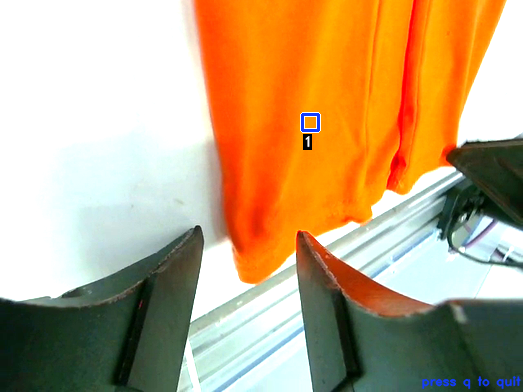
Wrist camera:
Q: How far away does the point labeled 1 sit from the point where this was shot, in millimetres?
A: 163
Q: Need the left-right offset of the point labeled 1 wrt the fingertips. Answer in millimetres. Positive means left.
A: -31
